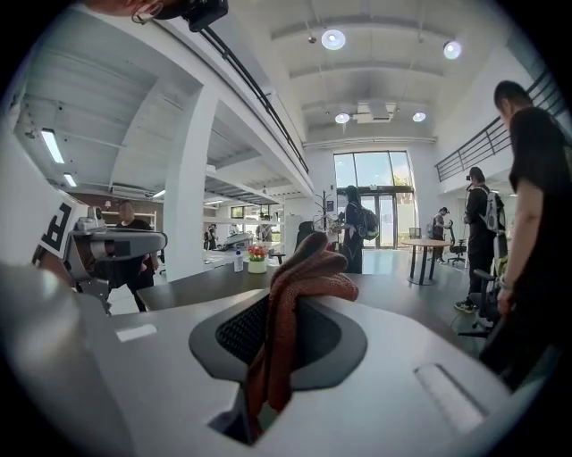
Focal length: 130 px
Distance from the surface at (311,115) to the cloth at (299,286)? No need to be exact. Tell me briefly.
approx 6.1 meters

The surface at (292,220) is how far from the surface at (212,190)? No need to be exact. Tell me briefly.
The distance is about 3.7 meters.

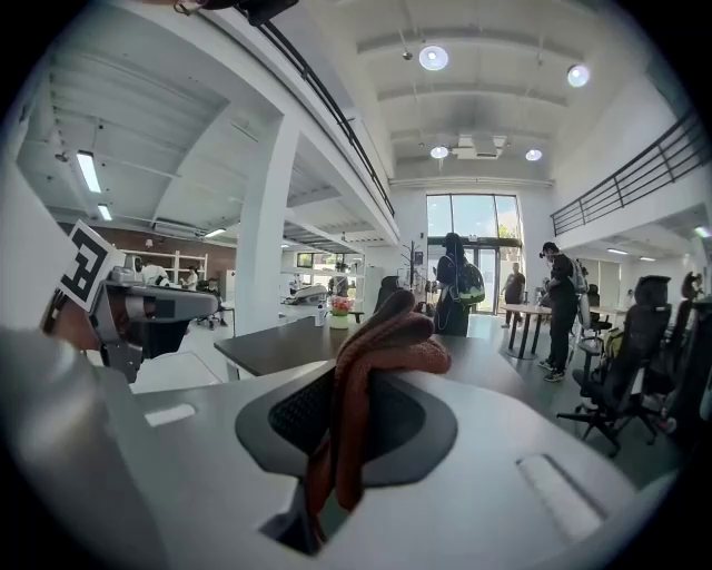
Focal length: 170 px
Distance from the cloth at (378,350) to the surface at (374,283)? No need to be exact. Tell me briefly.
approx 5.3 meters

The surface at (474,193) is how far from the surface at (381,273)? No need to be exact. Tell me briefly.
The distance is about 4.1 meters.

